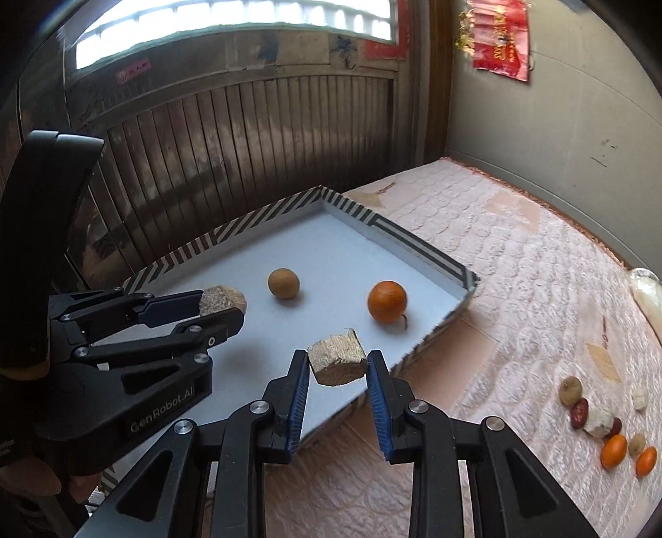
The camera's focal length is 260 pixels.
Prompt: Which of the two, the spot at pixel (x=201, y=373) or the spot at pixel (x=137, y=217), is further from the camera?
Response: The spot at pixel (x=137, y=217)

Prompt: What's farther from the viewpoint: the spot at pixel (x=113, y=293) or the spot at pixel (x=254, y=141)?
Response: The spot at pixel (x=254, y=141)

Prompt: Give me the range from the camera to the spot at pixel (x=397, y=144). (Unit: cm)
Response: 56.3 centimetres

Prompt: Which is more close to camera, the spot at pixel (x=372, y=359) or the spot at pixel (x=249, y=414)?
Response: The spot at pixel (x=249, y=414)

